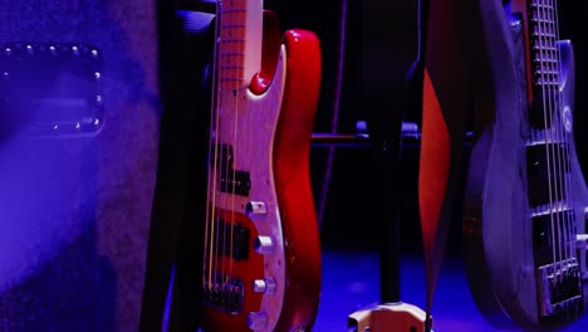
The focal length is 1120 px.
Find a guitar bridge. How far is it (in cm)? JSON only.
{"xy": [559, 289], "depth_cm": 133.8}
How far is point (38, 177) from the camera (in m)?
1.364
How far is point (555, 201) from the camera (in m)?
1.355
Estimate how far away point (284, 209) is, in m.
1.301
